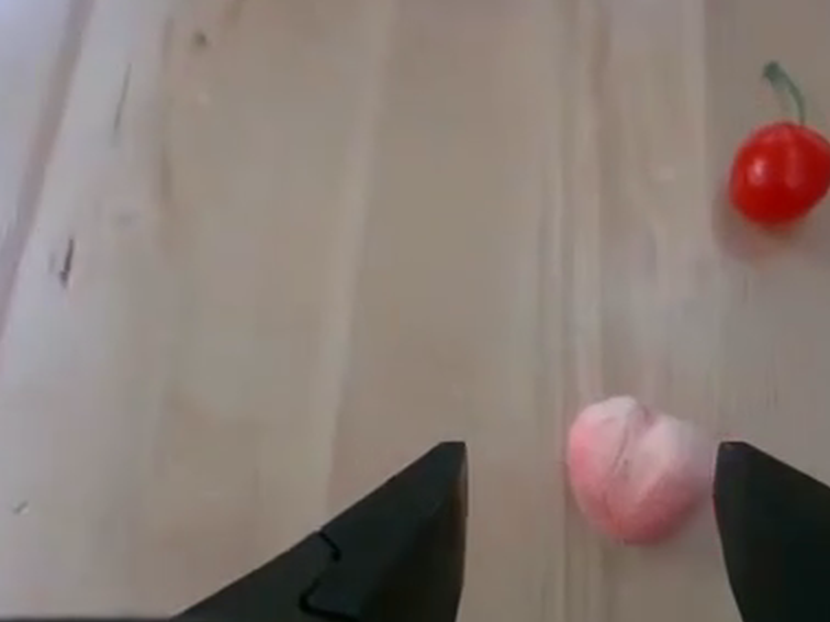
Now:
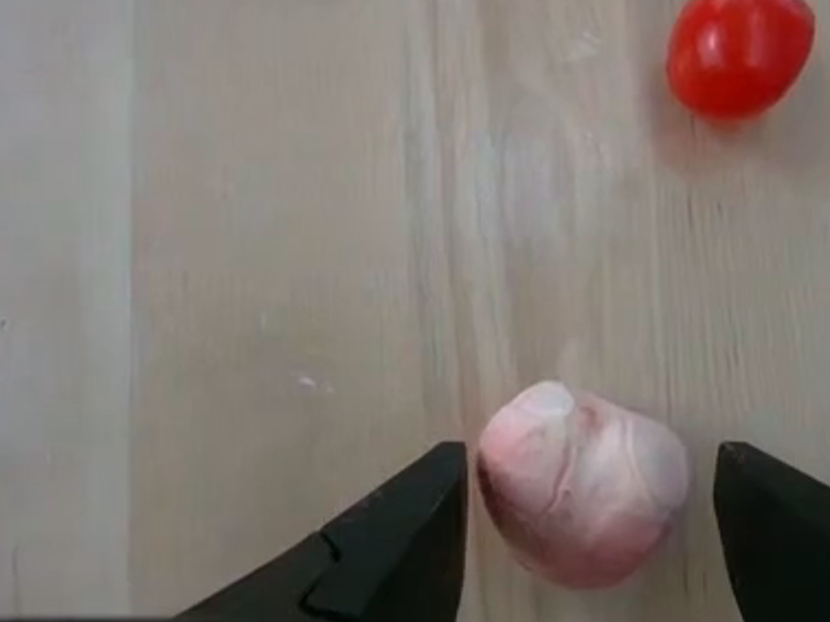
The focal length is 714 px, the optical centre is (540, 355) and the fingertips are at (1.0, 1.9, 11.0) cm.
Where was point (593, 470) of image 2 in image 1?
[646, 446]
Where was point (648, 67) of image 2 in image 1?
[719, 185]
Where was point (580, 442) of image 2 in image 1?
[637, 428]
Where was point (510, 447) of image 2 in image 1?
[589, 430]
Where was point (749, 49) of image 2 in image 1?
[787, 173]
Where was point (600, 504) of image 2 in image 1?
[650, 470]
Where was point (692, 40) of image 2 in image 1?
[745, 167]
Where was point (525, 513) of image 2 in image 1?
[595, 475]
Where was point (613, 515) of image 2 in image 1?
[659, 478]
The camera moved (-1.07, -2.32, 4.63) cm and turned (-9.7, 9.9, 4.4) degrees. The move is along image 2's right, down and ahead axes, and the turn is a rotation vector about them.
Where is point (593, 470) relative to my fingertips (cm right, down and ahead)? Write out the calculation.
Same point in image 1: (646, 446)
Lens distortion: small
With the camera's turn undone = (646, 446) rotated by (9.7, -9.9, -4.4) degrees = (523, 321)
Parallax in y = 321 - 470 = -149 px
Pixels from centre = 321 - 355 = -34 px
Depth = (focal length * move down - pixels from centre * move ahead) / parallax = (714 * (-2.32) - (-34) * 4.63) / (-149) = (-1656.48 - (-157.42)) / (-149) = -1499.06 / (-149) = 10.1 cm
Right of the camera = (x - centre x) * depth / focal length = (593 - 540) * 10.1 / 714 = 0.7 cm
Down from the camera = (y - centre y) * depth / focal length = (470 - 355) * 10.1 / 714 = 1.6 cm
Offset = (right, down, depth) - fingertips = (0.7, 1.6, 10.1) - (1.0, 1.9, 11.0) = (-0.3, -0.3, -0.9) cm
Between the fingers? yes
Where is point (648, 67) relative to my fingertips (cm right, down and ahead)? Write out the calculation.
Same point in image 1: (719, 185)
Lens distortion: small
With the camera's turn undone = (719, 185) rotated by (9.7, -9.9, -4.4) degrees = (580, 48)
Parallax in x = 580 - 648 = -68 px
Pixels from centre = 580 - 540 = 40 px
Depth = (focal length * move right - pixels from centre * move ahead) / parallax = (714 * (-1.07) - 40 * 4.63) / (-68) = (-763.98 - 185.2) / (-68) = -949.18 / (-68) = 14.0 cm
Right of the camera = (x - centre x) * depth / focal length = (648 - 540) * 14.0 / 714 = 2.1 cm
Down from the camera = (y - centre y) * depth / focal length = (67 - 355) * 14.0 / 714 = -5.6 cm
Offset = (right, down, depth) - fingertips = (2.1, -5.6, 14.0) - (1.0, 1.9, 11.0) = (1.1, -7.5, 3.0) cm
Between the fingers? no
